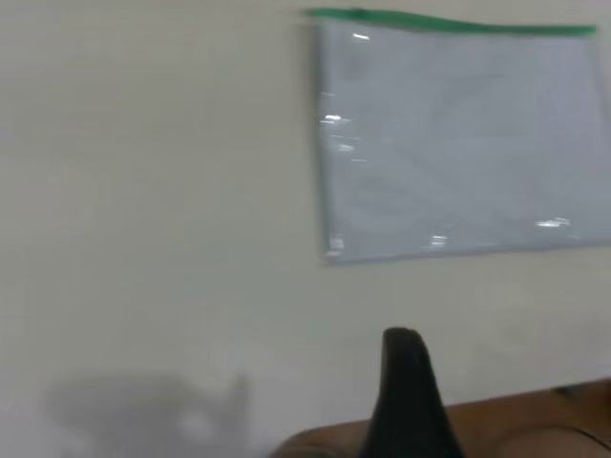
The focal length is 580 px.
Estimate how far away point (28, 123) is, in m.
0.467
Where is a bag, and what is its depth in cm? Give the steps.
Pixel: (458, 142)
Opposite edges: (454, 20), (471, 254)
Span in pixels = √((471 - 454)² + (254 - 20)²) = 235 px
Actual span ≈ 23.6 cm
Distance from the camera = focal length · actual span / span in pixels = 580 · 23.6 / 235 = 58.2 cm
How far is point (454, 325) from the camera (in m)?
0.513
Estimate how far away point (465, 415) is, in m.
0.497
